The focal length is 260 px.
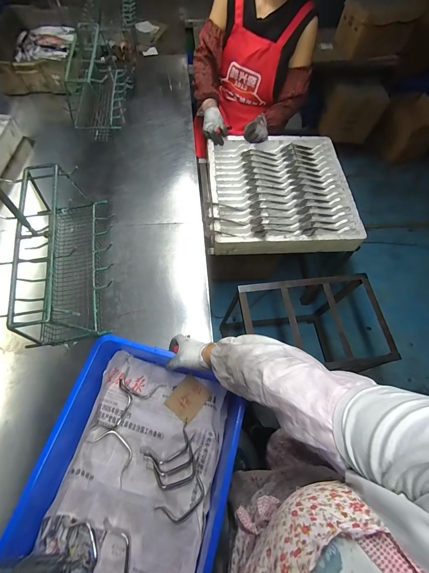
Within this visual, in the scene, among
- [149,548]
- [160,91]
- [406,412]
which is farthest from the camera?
[160,91]

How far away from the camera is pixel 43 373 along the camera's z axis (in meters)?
0.740

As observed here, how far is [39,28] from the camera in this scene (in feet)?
4.582

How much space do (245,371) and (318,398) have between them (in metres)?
0.122

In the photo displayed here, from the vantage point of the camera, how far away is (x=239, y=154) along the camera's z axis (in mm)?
1091

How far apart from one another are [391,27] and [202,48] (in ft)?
3.863

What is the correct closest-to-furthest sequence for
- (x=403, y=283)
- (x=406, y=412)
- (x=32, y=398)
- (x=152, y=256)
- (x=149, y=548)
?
1. (x=406, y=412)
2. (x=149, y=548)
3. (x=32, y=398)
4. (x=152, y=256)
5. (x=403, y=283)

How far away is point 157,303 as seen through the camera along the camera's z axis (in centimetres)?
84.6

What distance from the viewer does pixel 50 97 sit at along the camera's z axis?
130.3 centimetres

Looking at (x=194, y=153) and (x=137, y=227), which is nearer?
(x=137, y=227)

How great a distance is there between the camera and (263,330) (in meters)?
1.405

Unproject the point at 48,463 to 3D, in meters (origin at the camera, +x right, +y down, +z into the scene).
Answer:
(-0.318, 0.339, 0.501)

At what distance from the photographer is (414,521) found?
0.582 feet

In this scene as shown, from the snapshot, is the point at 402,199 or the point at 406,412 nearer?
the point at 406,412

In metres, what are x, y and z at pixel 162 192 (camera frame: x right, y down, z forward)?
(-0.210, -0.378, 1.054)

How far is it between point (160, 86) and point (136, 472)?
202.7 cm

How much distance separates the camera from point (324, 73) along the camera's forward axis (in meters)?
1.611

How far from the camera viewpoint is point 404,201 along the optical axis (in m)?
1.801

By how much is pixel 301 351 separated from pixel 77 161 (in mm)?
1147

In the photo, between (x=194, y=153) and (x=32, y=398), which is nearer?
(x=32, y=398)

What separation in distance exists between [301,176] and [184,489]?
108.5cm

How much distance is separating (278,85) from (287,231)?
643mm

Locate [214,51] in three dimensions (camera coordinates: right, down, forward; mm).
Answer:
(1, -938, 1044)
